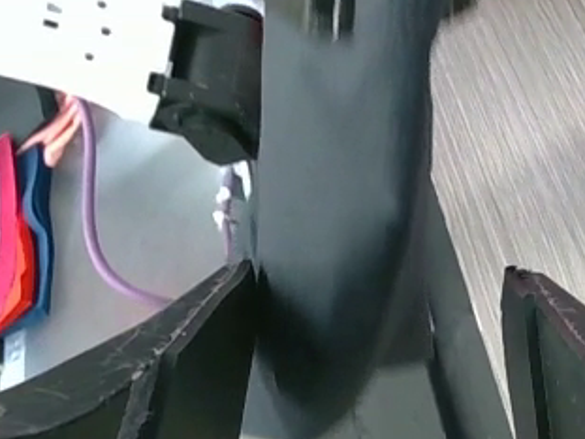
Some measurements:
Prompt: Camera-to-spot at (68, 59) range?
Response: 43.9 centimetres.

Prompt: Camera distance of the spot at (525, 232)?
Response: 41.6 centimetres.

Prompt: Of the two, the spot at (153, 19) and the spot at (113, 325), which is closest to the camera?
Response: The spot at (153, 19).

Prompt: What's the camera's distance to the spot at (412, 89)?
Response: 9.4 centimetres.

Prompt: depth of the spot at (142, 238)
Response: 70.4 centimetres.

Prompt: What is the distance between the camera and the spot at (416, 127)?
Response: 9.9 centimetres.

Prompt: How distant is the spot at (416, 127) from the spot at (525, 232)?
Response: 33.9 centimetres.

